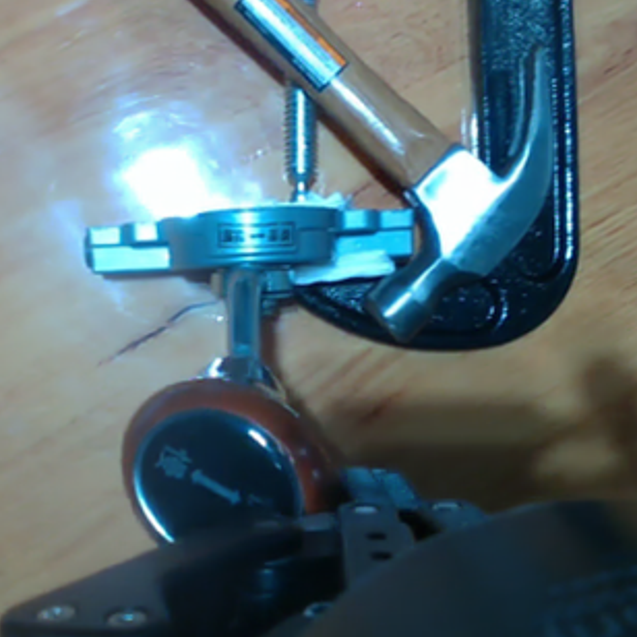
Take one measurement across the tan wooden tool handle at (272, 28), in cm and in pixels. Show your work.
Actual size ~ 2.7 cm
Opposite edges: (257, 45), (299, 0)
Size in the image = sqrt((299 - 257)**2 + (45 - 0)**2) = 62 px
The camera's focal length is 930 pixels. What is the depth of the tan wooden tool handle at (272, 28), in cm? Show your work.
Depth = focal length * actual size / size in the image = 930 * 2.7 / 62 = 40.5 cm
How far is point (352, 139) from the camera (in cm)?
45.3
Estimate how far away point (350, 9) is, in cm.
45.5
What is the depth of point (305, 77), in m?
0.415
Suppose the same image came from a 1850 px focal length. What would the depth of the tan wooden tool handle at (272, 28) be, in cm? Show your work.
Depth = focal length * actual size / size in the image = 1850 * 2.7 / 62 = 80.6 cm
